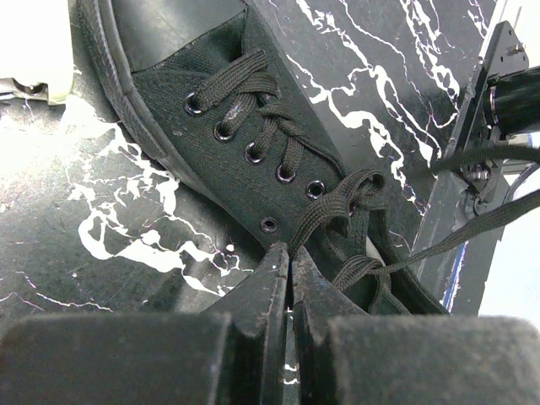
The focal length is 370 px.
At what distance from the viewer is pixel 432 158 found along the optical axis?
30.9cm

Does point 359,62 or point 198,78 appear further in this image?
point 359,62

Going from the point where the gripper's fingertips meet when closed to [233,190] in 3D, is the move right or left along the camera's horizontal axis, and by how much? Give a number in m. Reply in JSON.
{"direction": "left", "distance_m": 0.024}

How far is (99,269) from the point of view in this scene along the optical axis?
0.560 ft

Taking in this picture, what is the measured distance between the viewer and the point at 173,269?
0.188 m

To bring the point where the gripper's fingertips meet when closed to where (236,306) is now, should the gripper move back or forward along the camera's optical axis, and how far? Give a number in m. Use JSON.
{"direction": "back", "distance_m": 0.067}

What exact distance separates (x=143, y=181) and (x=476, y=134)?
1.017 ft

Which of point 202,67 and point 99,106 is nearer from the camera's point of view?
point 202,67

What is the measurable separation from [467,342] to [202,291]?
178 millimetres

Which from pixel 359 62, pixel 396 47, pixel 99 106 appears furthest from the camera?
pixel 396 47

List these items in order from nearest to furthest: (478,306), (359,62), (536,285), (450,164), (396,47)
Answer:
(359,62)
(396,47)
(450,164)
(478,306)
(536,285)

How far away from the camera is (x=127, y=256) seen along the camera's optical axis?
0.581ft

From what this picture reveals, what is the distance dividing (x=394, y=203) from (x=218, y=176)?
16.8cm

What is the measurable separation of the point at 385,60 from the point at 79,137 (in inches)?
8.80

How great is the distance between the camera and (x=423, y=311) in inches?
7.79

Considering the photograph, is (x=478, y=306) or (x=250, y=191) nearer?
(x=250, y=191)

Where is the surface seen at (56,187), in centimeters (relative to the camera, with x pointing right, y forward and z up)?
(-9.2, 16.3, 0.6)

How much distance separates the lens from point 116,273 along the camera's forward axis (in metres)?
0.174

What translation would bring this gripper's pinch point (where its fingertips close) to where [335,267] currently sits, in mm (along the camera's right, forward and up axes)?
(23, 22, -12)

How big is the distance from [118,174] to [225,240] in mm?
64

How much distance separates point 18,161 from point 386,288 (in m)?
0.176

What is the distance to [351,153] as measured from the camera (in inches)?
10.14

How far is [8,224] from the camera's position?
6.06 inches

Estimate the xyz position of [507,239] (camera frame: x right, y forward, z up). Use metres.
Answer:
(0.260, 0.379, -0.040)

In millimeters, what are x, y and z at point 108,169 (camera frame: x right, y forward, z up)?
(-74, 174, 15)

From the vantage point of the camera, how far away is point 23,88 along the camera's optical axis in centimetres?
15.2

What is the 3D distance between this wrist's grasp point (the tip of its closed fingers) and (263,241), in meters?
0.031
